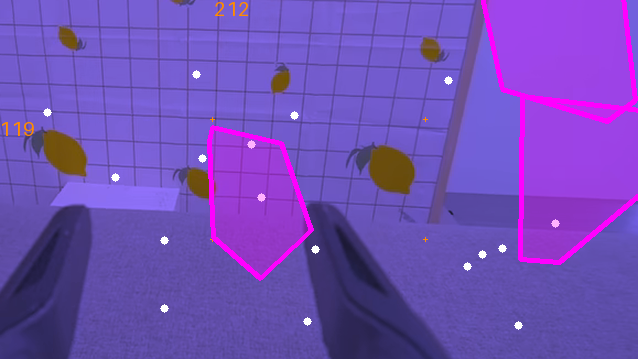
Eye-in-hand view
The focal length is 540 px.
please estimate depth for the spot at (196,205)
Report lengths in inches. 39.9
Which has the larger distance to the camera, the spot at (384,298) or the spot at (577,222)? spot at (577,222)
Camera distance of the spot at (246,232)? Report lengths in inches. 17.5
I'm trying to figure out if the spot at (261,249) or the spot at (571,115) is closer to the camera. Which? spot at (261,249)
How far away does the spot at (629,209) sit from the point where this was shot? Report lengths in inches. 52.1
